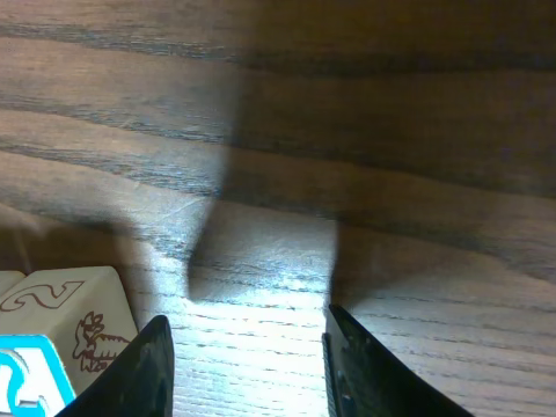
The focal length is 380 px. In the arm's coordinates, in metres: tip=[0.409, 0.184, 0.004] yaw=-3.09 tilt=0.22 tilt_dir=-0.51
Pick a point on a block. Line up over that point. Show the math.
Block: at (48, 336)
Going straight down, the gripper lands at: (245, 319)
Gap right in the image: about -0.038 m
Gap up in the image: about 0.011 m, ignoring height (the point only appears below the landing spot because of the viewpoint)
Image right, in the arm's axes = (cos(yaw), sin(yaw)) = (cos(-3.09), sin(-3.09)) = (-0.999, -0.052)
Image up, in the arm's axes = (-sin(yaw), cos(yaw)) = (0.052, -0.999)
Move = gap right * image right + gap up * image up = -0.038 * (-0.999, -0.052) + 0.011 * (0.052, -0.999) = (0.039, -0.009) m
Target = tip + move = (0.409, 0.184) + (0.039, -0.009) = (0.448, 0.175) m
Length of the move = sqrt(0.039^2 + (-0.009)^2) = 0.040 m
Lined up before the move (within 0.02 m)? 0.040 >= 0.02, so no
